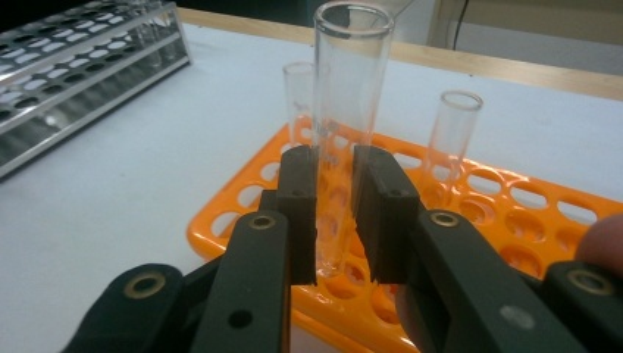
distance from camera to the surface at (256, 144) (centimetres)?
28.9 cm from the camera.
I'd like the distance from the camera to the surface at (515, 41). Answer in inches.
It's about 52.0 in away.
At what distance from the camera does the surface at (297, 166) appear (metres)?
The camera is 0.091 m from the surface at (297, 166).
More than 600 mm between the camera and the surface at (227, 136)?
no
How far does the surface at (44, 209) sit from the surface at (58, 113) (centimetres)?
That's roughly 9.9 cm.
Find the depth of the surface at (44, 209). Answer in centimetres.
Roughly 24.6 cm.
